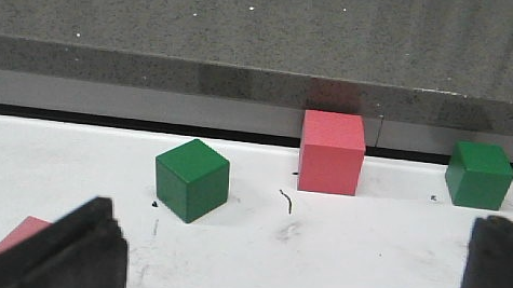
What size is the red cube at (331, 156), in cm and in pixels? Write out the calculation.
Real size ≈ 8.0 cm
Endpoints: (327, 192), (336, 113)
Apparent size = √((336 − 327)² + (192 − 113)²) = 80 px
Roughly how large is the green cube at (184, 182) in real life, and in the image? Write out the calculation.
Real size ≈ 7.6 cm
Endpoints: (158, 196), (228, 161)
Apparent size = √((228 − 158)² + (196 − 161)²) = 78 px
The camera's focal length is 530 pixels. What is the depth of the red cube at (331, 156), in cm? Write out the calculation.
Distance = focal length × real size / apparent size = 530 × 8.0 / 80 = 53.0 cm
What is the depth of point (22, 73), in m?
0.553
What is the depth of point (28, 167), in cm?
51.4
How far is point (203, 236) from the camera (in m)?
0.470
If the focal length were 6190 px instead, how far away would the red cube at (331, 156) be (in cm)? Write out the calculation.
Distance = focal length × real size / apparent size = 6190 × 8.0 / 80 = 619.0 cm
